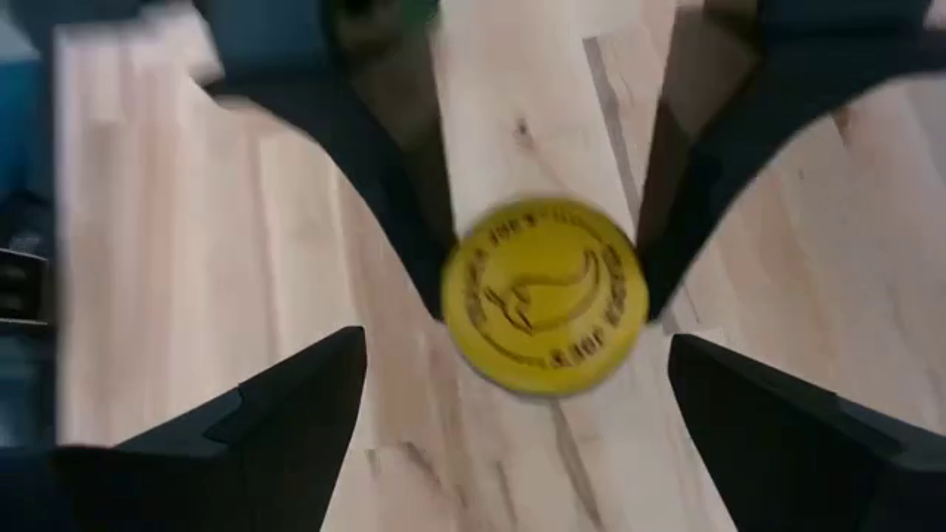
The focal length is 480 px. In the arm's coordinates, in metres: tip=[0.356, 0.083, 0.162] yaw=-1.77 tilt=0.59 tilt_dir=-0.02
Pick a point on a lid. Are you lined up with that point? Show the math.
Lid: pixel (543, 280)
Where the gripper would land: (521, 351)
Offset right in the image ≈ 0.006 m
Offset up in the image ≈ 0.016 m
Image right, in the arm's axes = (cos(yaw), sin(yaw)) = (cos(-1.77), sin(-1.77)) = (-0.198, -0.980)
Image up, in the arm's axes = (-sin(yaw), cos(yaw)) = (0.980, -0.198)
Move = offset right × image right + offset up × image up = 0.006 × (-0.198, -0.980) + 0.016 × (0.980, -0.198) = (0.014, -0.009) m
Goal = tip + move = (0.356, 0.083) + (0.014, -0.009) = (0.370, 0.074) m
Distance to move = √(0.014² + (-0.009)²) = 0.017 m
Lined up (within 0.02 m)? 0.017 < 0.02, so yes
